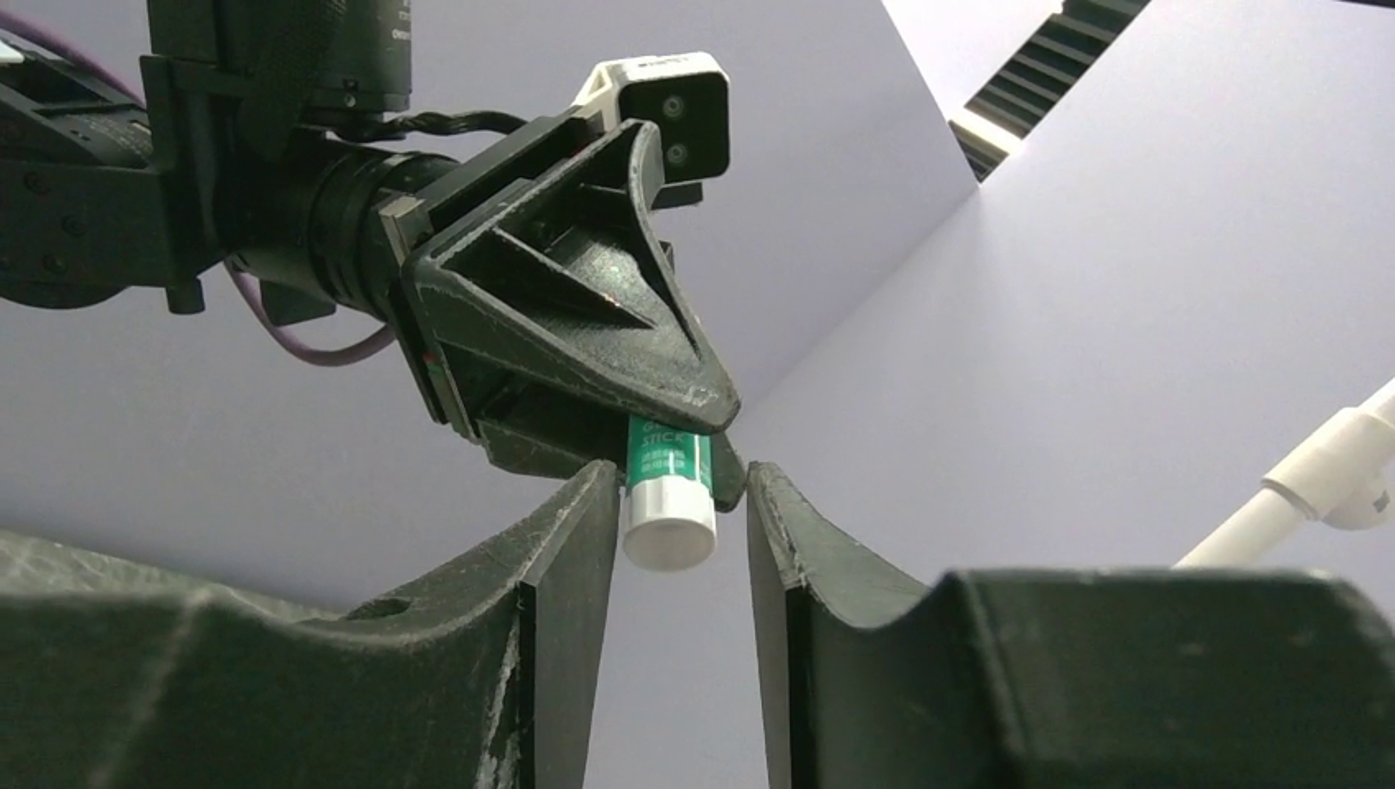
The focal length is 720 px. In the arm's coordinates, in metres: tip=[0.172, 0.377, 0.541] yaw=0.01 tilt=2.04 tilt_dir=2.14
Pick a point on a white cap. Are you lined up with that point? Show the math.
White cap: at (670, 523)
Going straight down, the gripper lands at: (677, 486)
Error right in the picture ≈ 0.003 m
Error up in the picture ≈ -0.006 m
Picture right, in the arm's axes = (cos(yaw), sin(yaw)) = (cos(0.01), sin(0.01)) = (1.000, 0.010)
Picture up, in the arm's axes = (-sin(yaw), cos(yaw)) = (-0.010, 1.000)
Move = error right × picture right + error up × picture up = 0.003 × (1.000, 0.010) + (-0.006) × (-0.010, 1.000) = (0.003, -0.006) m
New position = tip + move = (0.172, 0.377) + (0.003, -0.006) = (0.175, 0.371) m
Length of the move = √(0.003² + (-0.006)²) = 0.007 m
Lined up (within 0.02 m)? 0.007 < 0.02, so yes
